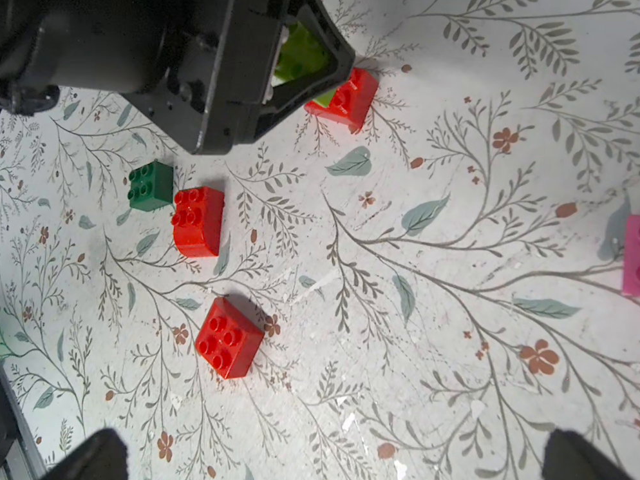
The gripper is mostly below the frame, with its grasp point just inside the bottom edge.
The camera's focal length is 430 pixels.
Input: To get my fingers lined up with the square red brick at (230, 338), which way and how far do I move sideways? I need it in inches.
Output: Left: 2.8 inches
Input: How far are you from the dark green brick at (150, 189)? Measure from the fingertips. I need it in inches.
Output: About 12.3 inches
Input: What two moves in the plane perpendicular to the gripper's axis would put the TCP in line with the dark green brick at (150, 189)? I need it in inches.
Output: Left: 6.2 inches, down: 2.3 inches
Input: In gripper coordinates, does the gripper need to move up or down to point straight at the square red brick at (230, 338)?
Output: Down
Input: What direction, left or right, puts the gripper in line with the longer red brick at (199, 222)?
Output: Left
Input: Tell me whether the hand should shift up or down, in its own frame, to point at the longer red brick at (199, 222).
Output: Down
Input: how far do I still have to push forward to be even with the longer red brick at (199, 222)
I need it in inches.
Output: About 8.6 inches
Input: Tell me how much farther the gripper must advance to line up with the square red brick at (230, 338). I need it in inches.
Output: About 6.0 inches
